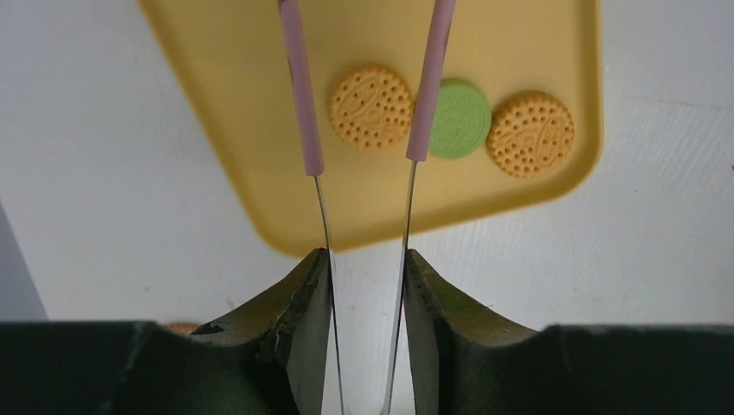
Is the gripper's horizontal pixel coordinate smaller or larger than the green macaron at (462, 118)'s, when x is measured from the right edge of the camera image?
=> larger
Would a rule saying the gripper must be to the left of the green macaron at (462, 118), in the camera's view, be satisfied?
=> yes
